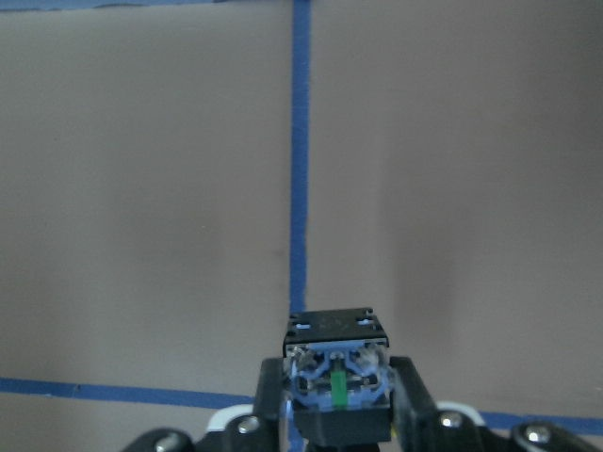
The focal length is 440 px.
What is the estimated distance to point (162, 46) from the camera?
0.248 metres

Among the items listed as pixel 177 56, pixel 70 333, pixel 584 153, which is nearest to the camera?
pixel 584 153

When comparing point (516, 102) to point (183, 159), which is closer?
point (516, 102)

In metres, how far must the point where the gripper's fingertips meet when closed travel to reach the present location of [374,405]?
0.024

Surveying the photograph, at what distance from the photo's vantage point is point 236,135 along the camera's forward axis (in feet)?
0.813

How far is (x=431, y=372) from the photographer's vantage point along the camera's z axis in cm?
24.6

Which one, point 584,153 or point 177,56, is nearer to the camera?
point 584,153

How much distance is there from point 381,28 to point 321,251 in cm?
12.5

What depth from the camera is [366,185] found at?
0.793 feet

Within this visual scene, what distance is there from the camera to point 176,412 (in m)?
0.266

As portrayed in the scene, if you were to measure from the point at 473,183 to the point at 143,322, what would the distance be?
20.7cm

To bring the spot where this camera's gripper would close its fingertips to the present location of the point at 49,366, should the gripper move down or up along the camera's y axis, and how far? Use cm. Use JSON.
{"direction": "down", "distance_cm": 3.0}

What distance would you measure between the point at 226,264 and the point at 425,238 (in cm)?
11.4

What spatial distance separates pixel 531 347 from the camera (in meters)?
0.239

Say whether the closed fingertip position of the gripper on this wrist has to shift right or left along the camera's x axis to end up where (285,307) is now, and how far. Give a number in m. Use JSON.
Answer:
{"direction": "left", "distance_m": 0.022}

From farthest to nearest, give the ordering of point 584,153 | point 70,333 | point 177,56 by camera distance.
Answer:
point 70,333
point 177,56
point 584,153

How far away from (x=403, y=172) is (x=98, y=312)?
0.200 metres

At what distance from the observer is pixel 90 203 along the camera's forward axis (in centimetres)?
26.2

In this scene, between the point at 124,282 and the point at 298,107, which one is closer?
the point at 298,107

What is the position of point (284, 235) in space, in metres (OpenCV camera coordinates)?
(-0.011, 0.005, 0.250)

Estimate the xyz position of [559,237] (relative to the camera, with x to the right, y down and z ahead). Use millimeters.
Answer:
(136, 5, 232)

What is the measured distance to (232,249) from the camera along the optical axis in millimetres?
254

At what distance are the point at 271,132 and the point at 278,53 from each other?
43mm

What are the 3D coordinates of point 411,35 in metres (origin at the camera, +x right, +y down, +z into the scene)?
(0.058, -0.102, 0.232)

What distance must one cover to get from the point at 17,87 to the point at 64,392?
0.623 ft

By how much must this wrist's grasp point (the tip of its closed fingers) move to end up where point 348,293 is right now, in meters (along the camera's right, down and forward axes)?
(0.014, -0.020, 0.087)

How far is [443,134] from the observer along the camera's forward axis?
0.770ft
